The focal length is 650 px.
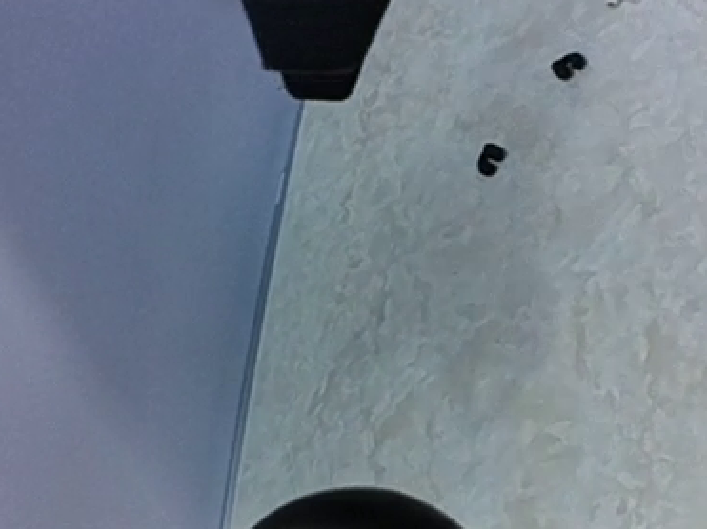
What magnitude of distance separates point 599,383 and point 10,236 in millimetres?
530

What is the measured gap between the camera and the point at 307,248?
0.68m

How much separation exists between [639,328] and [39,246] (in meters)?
0.53

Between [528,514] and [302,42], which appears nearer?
[302,42]

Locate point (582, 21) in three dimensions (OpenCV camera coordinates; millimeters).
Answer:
(190, -206, 497)

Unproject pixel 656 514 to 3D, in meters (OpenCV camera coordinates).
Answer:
(0.166, 0.134, 0.308)

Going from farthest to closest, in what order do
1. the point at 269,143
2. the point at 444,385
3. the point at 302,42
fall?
the point at 269,143 > the point at 444,385 > the point at 302,42

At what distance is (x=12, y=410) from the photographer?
1.735 ft

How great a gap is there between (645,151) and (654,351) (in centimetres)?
14.0

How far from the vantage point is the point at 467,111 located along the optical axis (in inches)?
22.29

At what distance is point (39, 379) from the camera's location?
55.4 cm

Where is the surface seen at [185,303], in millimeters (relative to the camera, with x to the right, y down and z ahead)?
(-182, 41, 687)

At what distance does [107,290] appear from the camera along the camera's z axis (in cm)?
62.7

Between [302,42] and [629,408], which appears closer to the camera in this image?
[302,42]

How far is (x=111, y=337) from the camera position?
2.026 feet

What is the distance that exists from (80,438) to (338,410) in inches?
9.91

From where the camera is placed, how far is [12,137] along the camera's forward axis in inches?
23.34

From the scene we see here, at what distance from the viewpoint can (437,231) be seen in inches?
21.09

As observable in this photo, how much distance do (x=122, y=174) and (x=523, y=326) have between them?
460 millimetres

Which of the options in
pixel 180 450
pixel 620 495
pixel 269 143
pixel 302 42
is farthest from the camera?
pixel 269 143

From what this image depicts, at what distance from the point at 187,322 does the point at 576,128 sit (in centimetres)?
44.2

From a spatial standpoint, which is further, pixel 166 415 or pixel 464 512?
pixel 166 415

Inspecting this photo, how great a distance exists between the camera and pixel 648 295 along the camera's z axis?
366 mm
